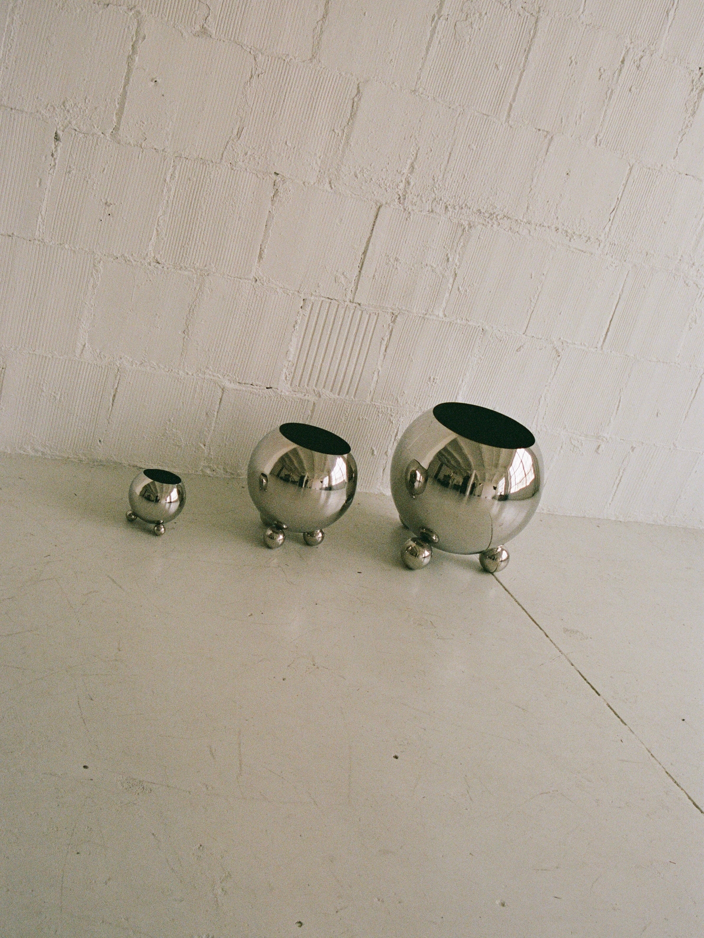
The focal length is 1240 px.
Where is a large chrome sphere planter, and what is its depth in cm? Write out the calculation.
Location: (465, 482)
Endpoints: (425, 565), (485, 407)
Apparent span = √((485 - 425)² + (565 - 407)²) = 169 px
Physical span ≈ 34.7 cm
Distance = focal length · physical span / apparent span = 1240 · 34.7 / 169 = 254.6 cm
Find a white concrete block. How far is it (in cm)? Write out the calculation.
Location: (185, 93)
Endpoints: (172, 151), (202, 35)
Apparent span = √((202 - 172)² + (151 - 35)²) = 120 px
Physical span ≈ 23.8 cm
Distance = focal length · physical span / apparent span = 1240 · 23.8 / 120 = 245.9 cm
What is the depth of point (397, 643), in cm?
234.8
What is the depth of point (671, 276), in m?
2.895
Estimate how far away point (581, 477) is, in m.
3.072
